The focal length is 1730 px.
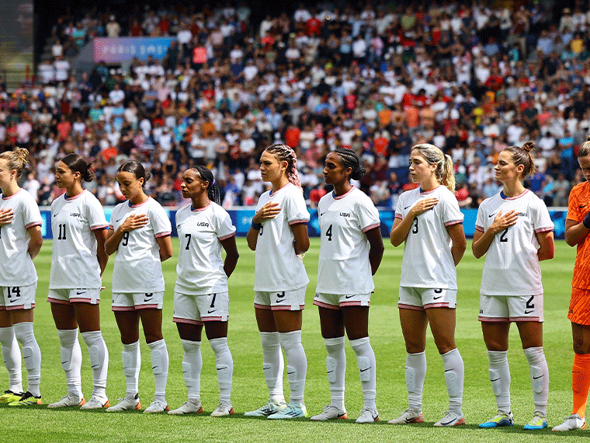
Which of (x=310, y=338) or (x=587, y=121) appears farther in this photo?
(x=587, y=121)

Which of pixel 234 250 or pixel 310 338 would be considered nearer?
pixel 234 250

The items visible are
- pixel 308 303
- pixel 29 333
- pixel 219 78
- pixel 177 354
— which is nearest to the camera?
pixel 29 333

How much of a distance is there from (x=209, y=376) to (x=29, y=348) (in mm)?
3064

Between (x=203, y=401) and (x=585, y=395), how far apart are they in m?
3.79

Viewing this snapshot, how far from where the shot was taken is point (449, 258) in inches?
508

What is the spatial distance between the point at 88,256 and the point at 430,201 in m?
3.19

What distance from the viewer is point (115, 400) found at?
14.9 m

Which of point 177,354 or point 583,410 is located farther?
point 177,354

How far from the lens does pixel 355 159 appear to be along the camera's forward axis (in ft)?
44.6

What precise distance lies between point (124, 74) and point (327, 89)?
9.27 metres

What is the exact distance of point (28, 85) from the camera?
2574 inches

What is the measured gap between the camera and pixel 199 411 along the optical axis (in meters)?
13.9

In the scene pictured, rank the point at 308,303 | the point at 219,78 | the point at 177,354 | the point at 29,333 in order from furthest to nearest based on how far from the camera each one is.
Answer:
the point at 219,78 → the point at 308,303 → the point at 177,354 → the point at 29,333

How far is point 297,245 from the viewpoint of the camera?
535 inches

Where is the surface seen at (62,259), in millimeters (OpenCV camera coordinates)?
(-1934, 320, 14364)

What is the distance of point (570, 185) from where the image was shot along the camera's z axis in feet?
156

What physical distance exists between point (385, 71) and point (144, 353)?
39651 millimetres

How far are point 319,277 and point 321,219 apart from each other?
1.67 feet

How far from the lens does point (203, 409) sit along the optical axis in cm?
1417

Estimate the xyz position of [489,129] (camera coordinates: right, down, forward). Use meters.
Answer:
(5.88, -2.78, 52.25)

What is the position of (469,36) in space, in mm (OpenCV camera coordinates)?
(5989, -6336, 59411)

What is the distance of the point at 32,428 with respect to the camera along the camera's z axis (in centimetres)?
1264
